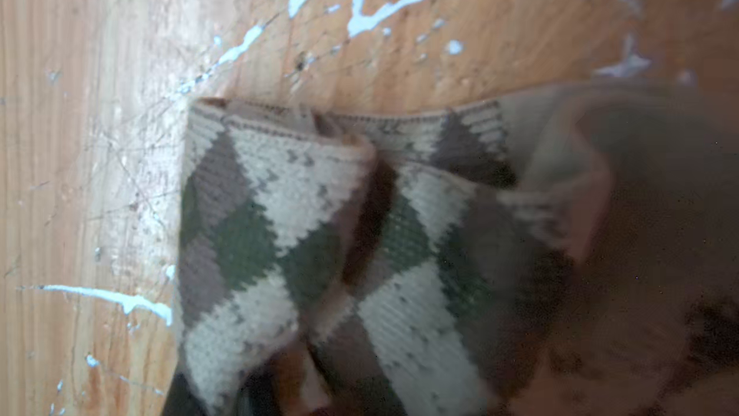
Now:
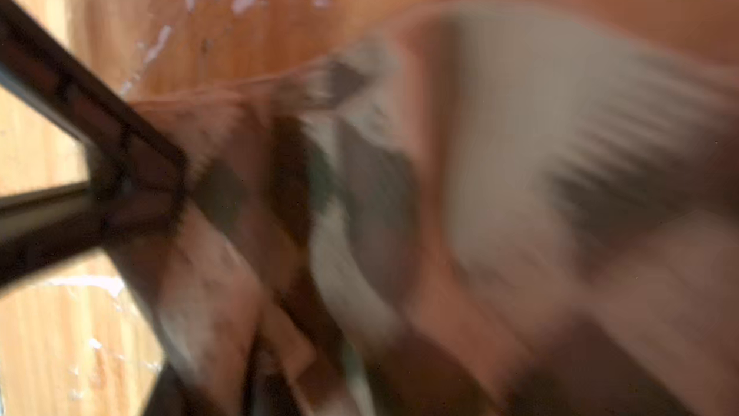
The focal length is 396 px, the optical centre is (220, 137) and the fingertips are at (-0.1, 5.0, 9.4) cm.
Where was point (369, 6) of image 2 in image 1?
[508, 67]
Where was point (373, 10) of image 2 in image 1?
[510, 73]
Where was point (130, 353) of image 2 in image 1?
[135, 375]
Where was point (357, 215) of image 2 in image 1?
[470, 291]
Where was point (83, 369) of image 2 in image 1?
[70, 385]
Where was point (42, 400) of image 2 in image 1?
[8, 411]
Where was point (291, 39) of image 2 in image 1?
[410, 80]
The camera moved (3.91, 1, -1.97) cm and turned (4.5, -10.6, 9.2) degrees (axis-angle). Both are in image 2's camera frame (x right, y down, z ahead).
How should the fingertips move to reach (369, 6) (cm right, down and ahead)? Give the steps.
Same point in image 1: (508, 67)
Lens distortion: small
Without the rotation = (508, 67) rotated by (-4.5, 10.6, -9.2) degrees = (616, 31)
Parallax in x = 616 - 369 = 247 px
Pixels from centre = 616 - 220 = 396 px
Depth = (focal length * move right - pixels from centre * move ahead) / parallax = (396 * 3.91 - 396 * (-1.97)) / 247 = (1548.36 - (-780.12)) / 247 = 2328.48 / 247 = 9.4 cm
Right of the camera ≈ 3.6 cm
Down from the camera ≈ -2.9 cm
Offset = (right, down, depth) - fingertips = (3.6, -2.9, 9.4) - (-0.1, 5.0, 9.4) = (3.7, -7.9, 0.0) cm
Would the fingertips close on that exact spot? no
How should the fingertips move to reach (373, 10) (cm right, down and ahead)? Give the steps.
Same point in image 1: (510, 73)
Lens distortion: small
Without the rotation = (510, 73) rotated by (-4.5, 10.6, -9.2) degrees = (620, 37)
Parallax in x = 620 - 373 = 247 px
Pixels from centre = 620 - 220 = 400 px
Depth = (focal length * move right - pixels from centre * move ahead) / parallax = (396 * 3.91 - 400 * (-1.97)) / 247 = (1548.36 - (-788)) / 247 = 2336.36 / 247 = 9.5 cm
Right of the camera ≈ 3.7 cm
Down from the camera ≈ -2.8 cm
Offset = (right, down, depth) - fingertips = (3.7, -2.8, 9.5) - (-0.1, 5.0, 9.4) = (3.8, -7.8, 0.1) cm
Would the fingertips close on that exact spot? no
